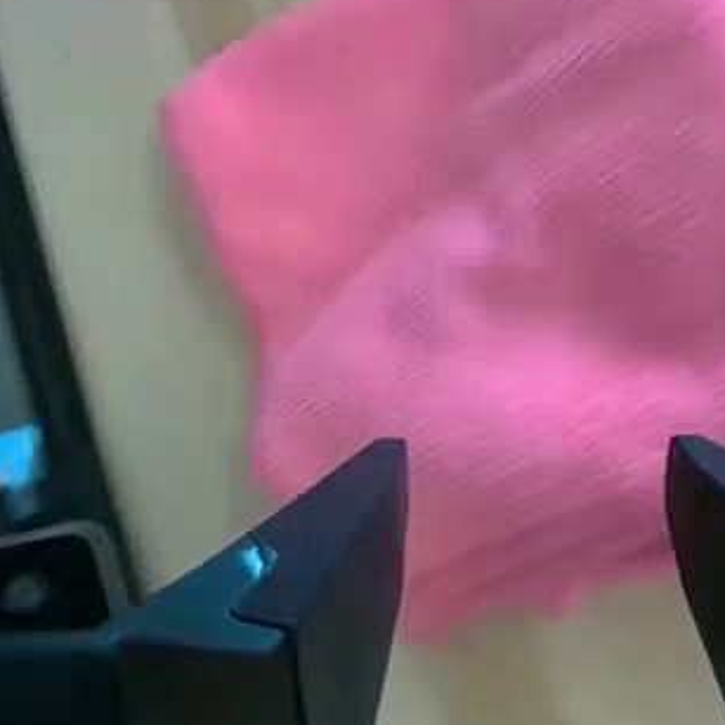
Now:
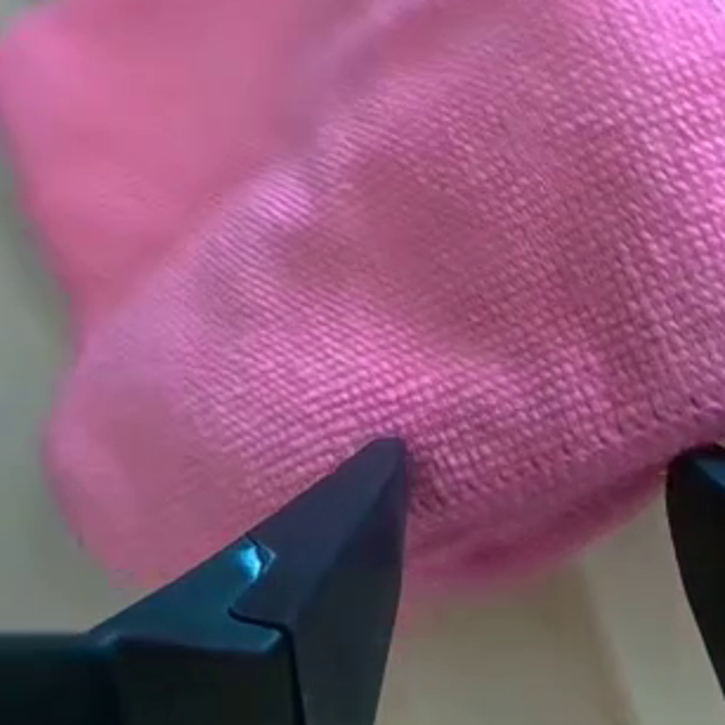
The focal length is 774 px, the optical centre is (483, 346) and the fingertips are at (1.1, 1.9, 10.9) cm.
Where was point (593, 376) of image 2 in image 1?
out of view
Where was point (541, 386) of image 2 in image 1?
[719, 396]
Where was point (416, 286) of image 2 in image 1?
[601, 309]
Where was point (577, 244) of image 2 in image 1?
out of view
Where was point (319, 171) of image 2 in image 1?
[499, 208]
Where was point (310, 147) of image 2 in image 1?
[486, 186]
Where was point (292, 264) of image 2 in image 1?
[478, 290]
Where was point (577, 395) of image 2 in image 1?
out of view
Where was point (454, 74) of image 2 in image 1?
[624, 122]
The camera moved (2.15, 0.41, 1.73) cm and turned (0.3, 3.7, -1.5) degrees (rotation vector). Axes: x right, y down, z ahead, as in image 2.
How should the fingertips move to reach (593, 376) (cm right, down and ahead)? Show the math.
In image 1: out of view, so can't triangulate
Estimated depth ≈ 10.4 cm
Right of the camera = (x − centre x) × depth / focal length = (593 − 483) × 10.4 / 774 = 1.5 cm
Down from the camera = (y − centre y) × depth / focal length = (376 − 346) × 10.4 / 774 = 0.4 cm
From the fingertips = (right, down, depth) − fingertips = (1.5, 0.4, 10.4) − (1.1, 1.9, 10.9) = (0.4, -1.5, -0.5) cm
Would the fingertips close on that exact spot? maybe
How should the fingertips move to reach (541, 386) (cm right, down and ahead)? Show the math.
In image 1: (719, 396)
Lens distortion: small
With the camera's turn undone = (719, 396) rotated by (-0.3, -3.7, 1.5) degrees = (664, 405)
Disparity in x = 664 − 541 = 123 px
Pixels from centre = 664 − 483 = 181 px
Depth = (focal length × move right − pixels from centre × move ahead) / disparity = (774 × 2.15 − 181 × 1.73) / 123 = (1664.1 − 313.13) / 123 = 1350.97 / 123 = 11.0 cm
Right of the camera = (x − centre x) × depth / focal length = (541 − 483) × 11.0 / 774 = 0.8 cm
Down from the camera = (y − centre y) × depth / focal length = (386 − 346) × 11.0 / 774 = 0.6 cm
From the fingertips = (right, down, depth) − fingertips = (0.8, 0.6, 11.0) − (1.1, 1.9, 10.9) = (-0.3, -1.3, 0.1) cm
Would the fingertips close on that exact spot? maybe
